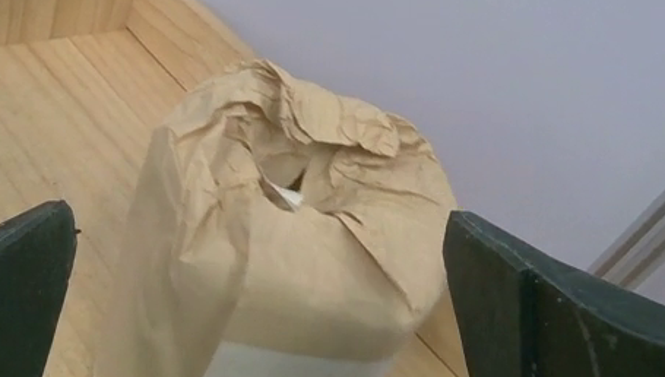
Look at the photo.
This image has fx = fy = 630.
What is the distance between pixel [124, 307] and pixel [421, 271], measured point to point (inches)?
Answer: 3.9 inches
is pixel [120, 349] further away than 10 inches from cam
Write 1 for yes and 0 for no.
Answer: 0
Farther one, pixel [608, 113] or pixel [6, 348]?
Answer: pixel [608, 113]
Distance of pixel [124, 307] from the lens (inches)?
Answer: 8.2 inches
Tell me if pixel [297, 94] is beyond 5 inches from the camera. Write 1 for yes and 0 for no.
Answer: 1
Can you measure pixel [120, 349] to pixel [297, 94] (inches)?
Answer: 4.3 inches
